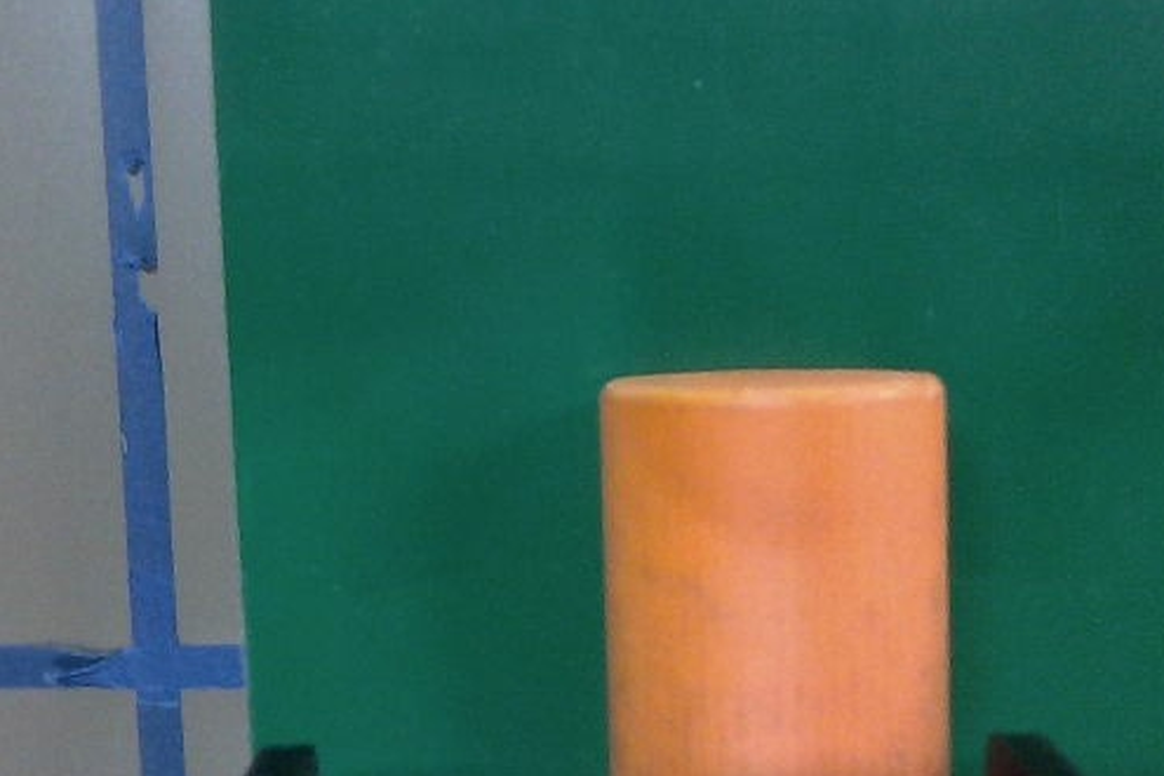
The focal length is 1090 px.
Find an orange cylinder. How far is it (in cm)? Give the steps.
Pixel: (777, 499)
Endpoints: (610, 656), (947, 651)
Span in the image = sqrt((947 - 610)**2 + (656 - 651)**2) = 337 px
Real span ~ 4.4 cm
Distance = focal length * real span / span in the image = 1090 * 4.4 / 337 = 14.2 cm
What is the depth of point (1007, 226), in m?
0.164
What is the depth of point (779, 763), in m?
0.134
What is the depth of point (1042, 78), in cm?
16.2
